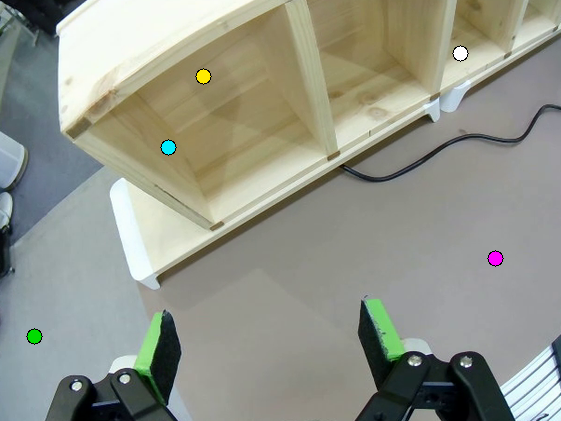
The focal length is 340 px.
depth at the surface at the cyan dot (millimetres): 452
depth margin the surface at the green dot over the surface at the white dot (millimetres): 316
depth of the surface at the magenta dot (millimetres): 416
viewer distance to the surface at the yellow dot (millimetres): 461
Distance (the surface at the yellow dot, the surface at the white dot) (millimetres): 410
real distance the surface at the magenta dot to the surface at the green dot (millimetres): 1150
